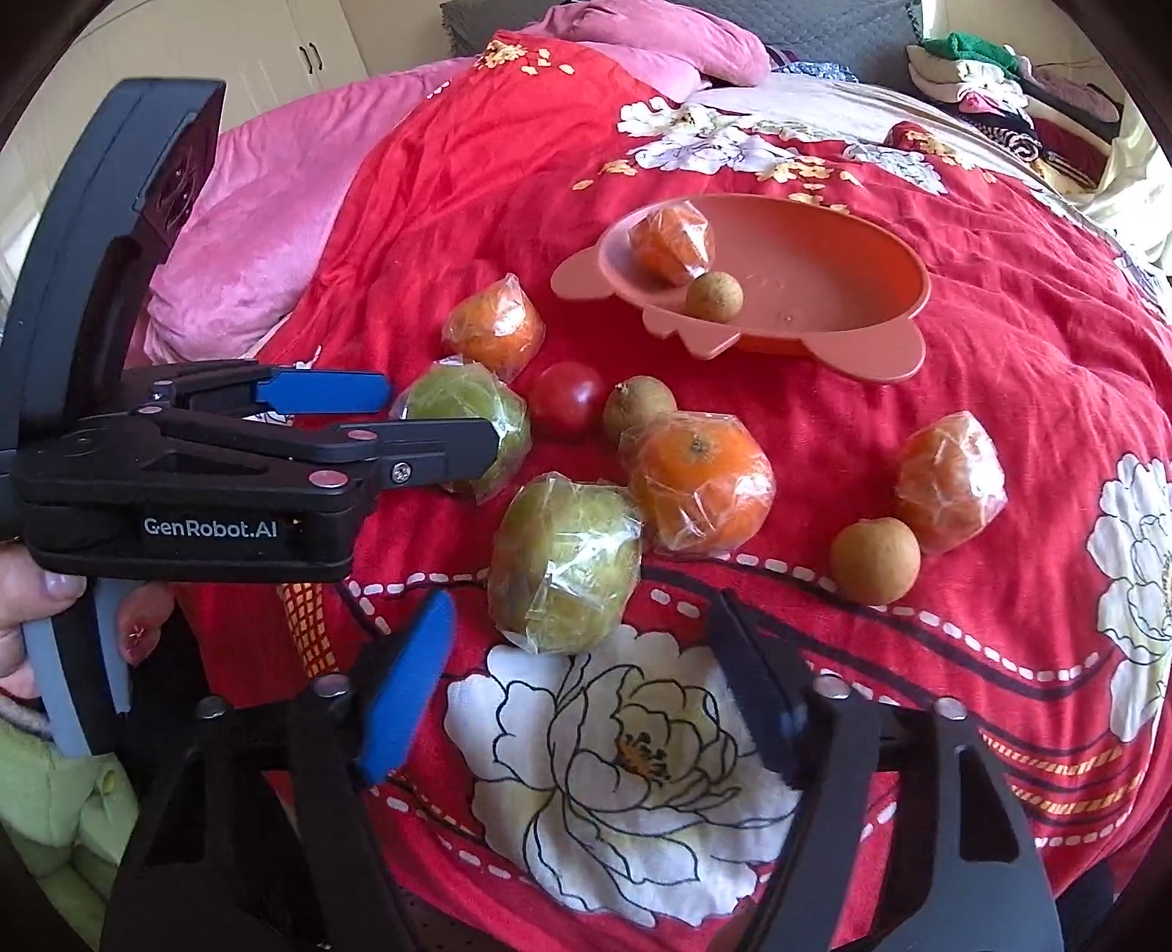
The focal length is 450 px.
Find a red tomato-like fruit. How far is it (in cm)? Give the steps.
Location: (568, 398)
Opposite edges: (552, 439), (578, 362)
Size in pixels = √((578 - 552)² + (439 - 362)²) = 81 px
Real size ≈ 3.0 cm
Distance from the camera = focal length × real size / size in pixels = 450 × 3.0 / 81 = 16.7 cm
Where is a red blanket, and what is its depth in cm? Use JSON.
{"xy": [527, 818], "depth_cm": 9.1}
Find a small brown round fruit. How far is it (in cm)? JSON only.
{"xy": [872, 553], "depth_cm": 10.2}
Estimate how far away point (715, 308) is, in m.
0.167
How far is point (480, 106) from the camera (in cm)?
30.3
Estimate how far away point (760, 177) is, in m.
0.246
